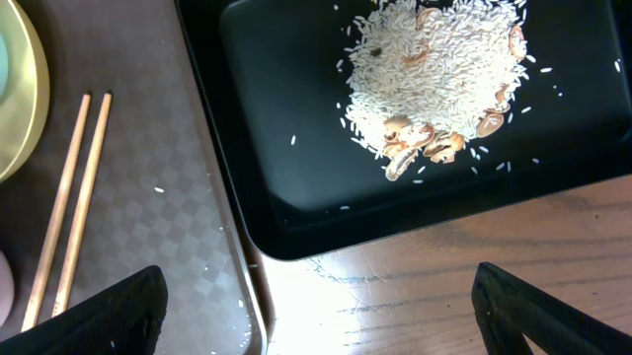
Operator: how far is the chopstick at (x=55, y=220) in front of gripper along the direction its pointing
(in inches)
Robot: The chopstick at (x=55, y=220) is 5.4 in ahead.
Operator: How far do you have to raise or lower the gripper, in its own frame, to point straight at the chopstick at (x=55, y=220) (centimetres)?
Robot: You'd move 6.3 cm down.
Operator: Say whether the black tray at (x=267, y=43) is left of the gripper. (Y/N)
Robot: Y.
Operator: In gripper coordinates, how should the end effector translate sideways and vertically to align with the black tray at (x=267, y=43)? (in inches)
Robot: Shift 1.3 in left and 2.5 in up.
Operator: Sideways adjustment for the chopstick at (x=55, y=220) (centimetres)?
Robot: It comes to 20.2 cm left.
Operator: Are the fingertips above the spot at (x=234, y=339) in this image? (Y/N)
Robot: Y.
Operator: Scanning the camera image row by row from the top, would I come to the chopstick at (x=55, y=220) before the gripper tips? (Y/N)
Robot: Y.
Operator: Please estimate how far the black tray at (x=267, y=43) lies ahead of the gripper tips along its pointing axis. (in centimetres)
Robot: 17.0 cm from the fingertips.
